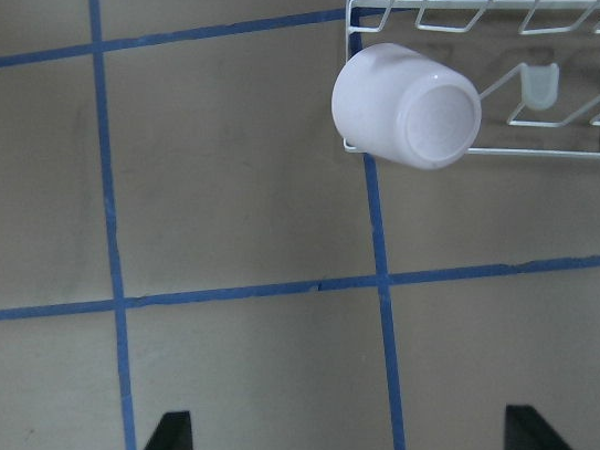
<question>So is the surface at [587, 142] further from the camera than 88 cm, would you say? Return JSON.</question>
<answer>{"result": false}</answer>
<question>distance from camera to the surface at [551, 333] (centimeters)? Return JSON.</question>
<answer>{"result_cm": 42.1}</answer>
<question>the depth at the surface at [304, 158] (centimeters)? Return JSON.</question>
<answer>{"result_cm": 45.2}</answer>
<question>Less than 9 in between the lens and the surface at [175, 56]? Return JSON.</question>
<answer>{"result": false}</answer>
